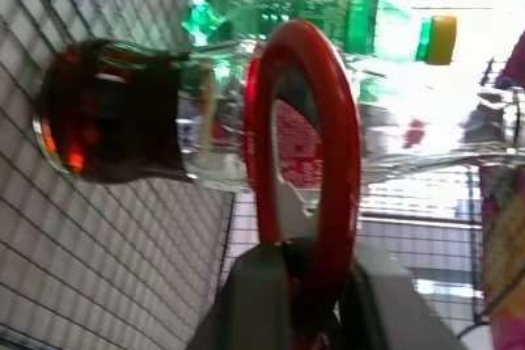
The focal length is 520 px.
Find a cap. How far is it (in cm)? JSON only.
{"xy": [437, 36], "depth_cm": 28.0}
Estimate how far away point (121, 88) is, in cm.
17.4
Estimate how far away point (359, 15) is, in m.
0.275
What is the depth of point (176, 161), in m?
0.179
